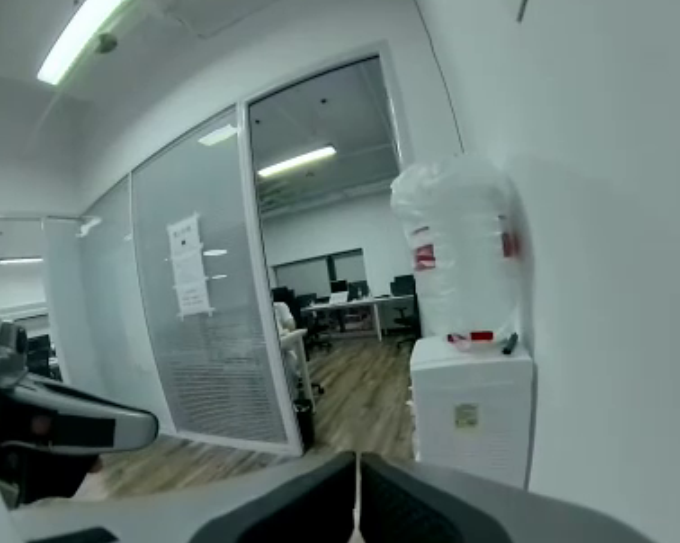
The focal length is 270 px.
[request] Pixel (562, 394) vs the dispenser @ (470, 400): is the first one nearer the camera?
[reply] yes
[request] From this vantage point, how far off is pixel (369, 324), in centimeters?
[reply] The depth is 487.2 cm.
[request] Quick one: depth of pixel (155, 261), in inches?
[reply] Roughly 76.9 in.
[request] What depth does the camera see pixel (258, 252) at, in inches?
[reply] It's about 64.0 in away.
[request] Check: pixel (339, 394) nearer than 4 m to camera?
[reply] yes
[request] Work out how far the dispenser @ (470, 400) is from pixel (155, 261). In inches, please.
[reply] 90.0 in
